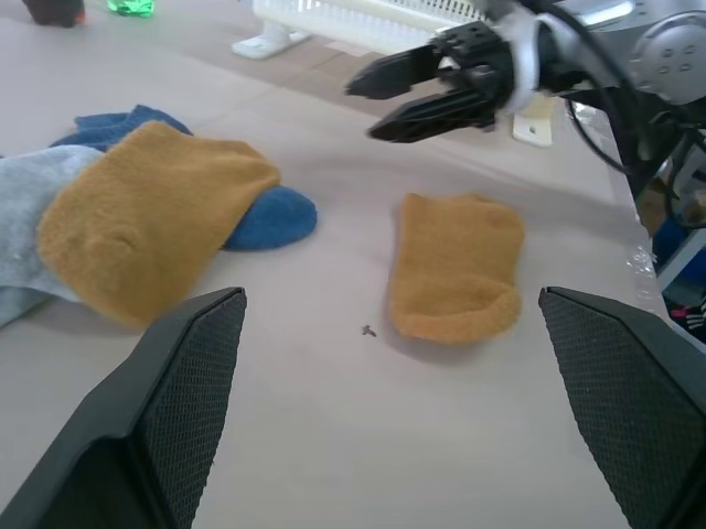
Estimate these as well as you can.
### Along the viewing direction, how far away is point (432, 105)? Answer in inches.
About 11.1 in.

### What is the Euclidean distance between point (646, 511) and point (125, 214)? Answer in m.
About 0.221 m.

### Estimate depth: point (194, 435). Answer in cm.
About 7.2 cm.

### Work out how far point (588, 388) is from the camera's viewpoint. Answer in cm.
About 8.4 cm.

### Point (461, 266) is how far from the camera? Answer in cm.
About 26.8 cm.

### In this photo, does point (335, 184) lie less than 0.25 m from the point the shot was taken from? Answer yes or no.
No.

